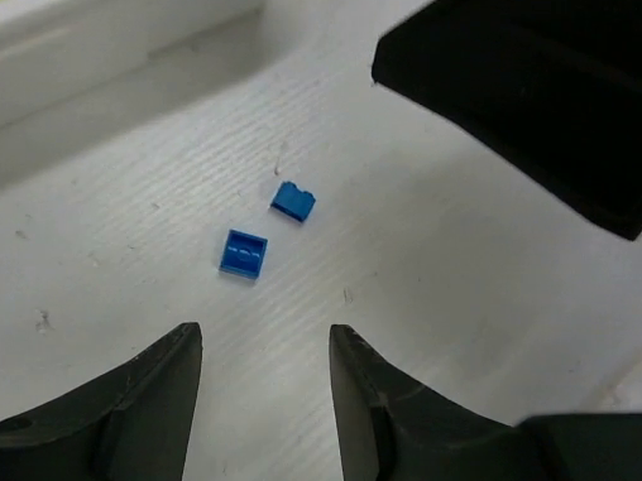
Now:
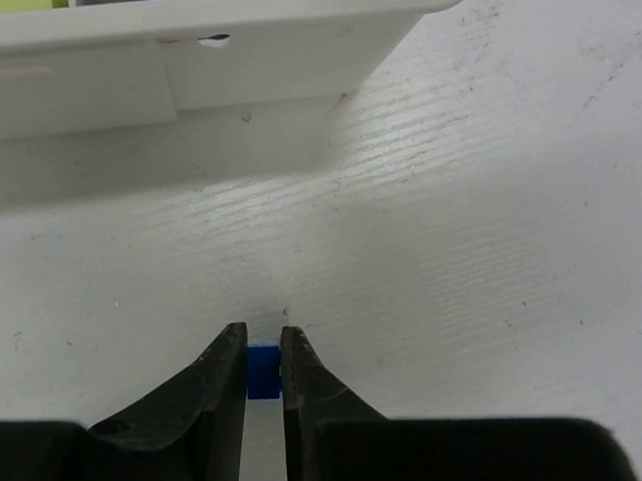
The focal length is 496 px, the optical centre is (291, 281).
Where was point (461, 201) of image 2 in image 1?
[364, 60]
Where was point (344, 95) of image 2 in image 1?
[257, 11]
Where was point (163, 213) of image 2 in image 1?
[163, 134]
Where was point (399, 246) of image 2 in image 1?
[335, 104]
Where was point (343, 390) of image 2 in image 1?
on the gripper
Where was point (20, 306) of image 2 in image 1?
[85, 233]
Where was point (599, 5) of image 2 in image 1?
out of view
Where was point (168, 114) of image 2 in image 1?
[142, 58]
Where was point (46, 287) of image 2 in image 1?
[99, 213]
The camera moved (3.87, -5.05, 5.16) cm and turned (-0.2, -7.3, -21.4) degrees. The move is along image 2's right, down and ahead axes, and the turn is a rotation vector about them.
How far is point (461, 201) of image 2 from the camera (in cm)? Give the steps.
Match in image 1: (364, 60)
Lens distortion: small
Without the rotation = (364, 60) rotated by (0.2, 7.3, 21.4) degrees = (509, 105)
Shift in y = 105 − 201 = -96 px
Pixels from centre = 105 − 281 = -176 px
Depth = (focal length × move down − pixels from centre × move ahead) / shift = (496 × (-5.05) − (-176) × 5.16) / (-96) = (-2504.8 − (-908.16)) / (-96) = -1596.64 / (-96) = 16.6 cm
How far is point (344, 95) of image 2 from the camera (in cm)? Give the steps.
Match in image 1: (257, 11)
Lens distortion: small
Without the rotation = (257, 11) rotated by (0.2, 7.3, 21.4) degrees = (422, 24)
Shift in x = 422 − 344 = 78 px
Pixels from centre = 422 − 291 = 131 px
Depth = (focal length × move right − pixels from centre × move ahead) / shift = (496 × 3.87 − 131 × 5.16) / 78 = (1919.52 − 675.96) / 78 = 1243.56 / 78 = 15.9 cm
